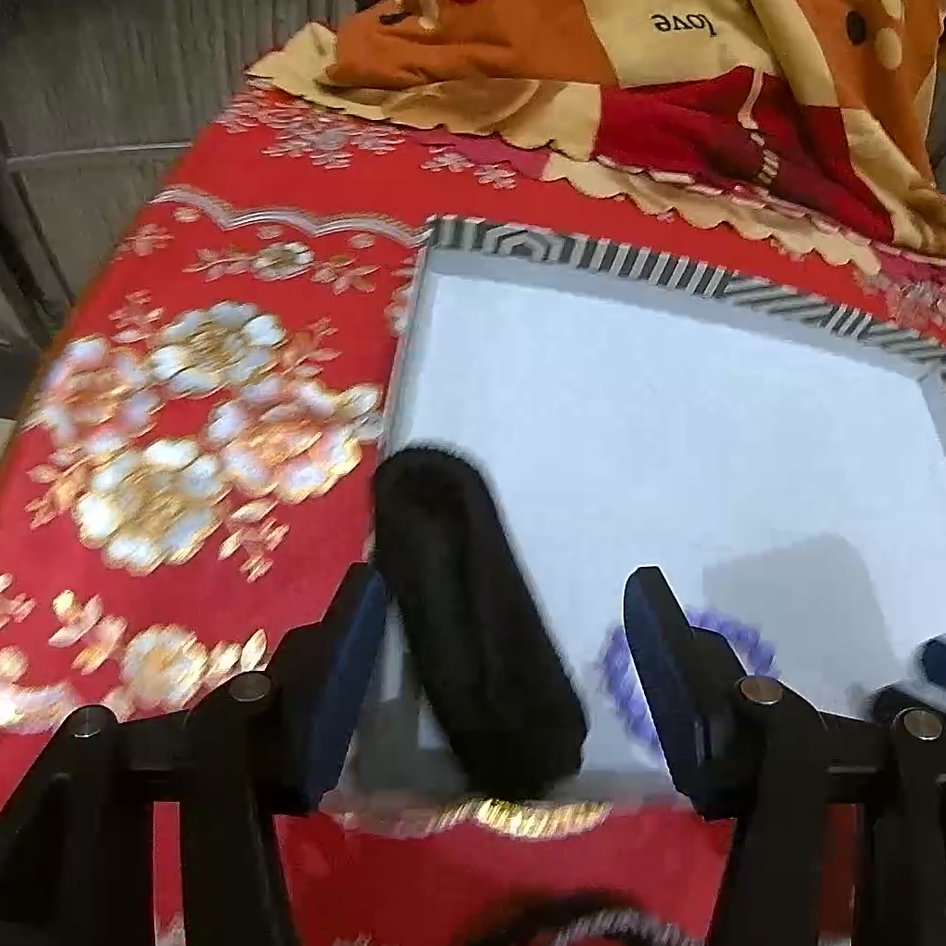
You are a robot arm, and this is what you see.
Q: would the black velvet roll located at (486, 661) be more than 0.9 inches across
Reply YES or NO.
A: YES
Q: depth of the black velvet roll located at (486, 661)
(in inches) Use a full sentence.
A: From where the picture was taken, the black velvet roll located at (486, 661) is about 5.7 inches away.
